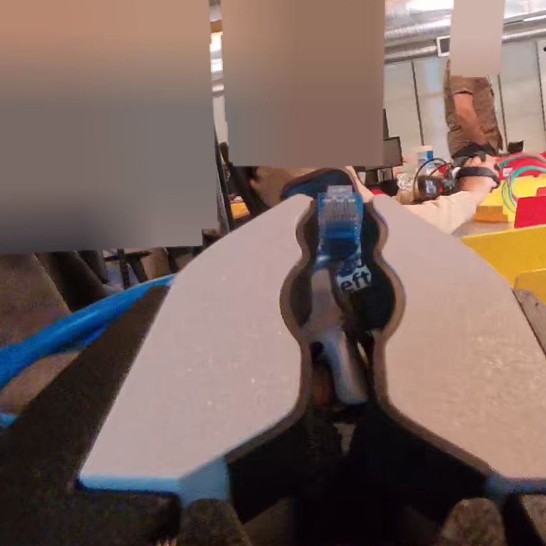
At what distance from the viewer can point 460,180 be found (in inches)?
47.96

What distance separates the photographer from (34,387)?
259 mm

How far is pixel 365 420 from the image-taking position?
84 millimetres

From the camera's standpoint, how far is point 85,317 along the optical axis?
0.479ft

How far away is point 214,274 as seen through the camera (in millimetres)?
101

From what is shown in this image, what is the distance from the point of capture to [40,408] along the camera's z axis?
0.259 ft

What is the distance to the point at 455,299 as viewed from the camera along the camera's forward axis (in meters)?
0.089
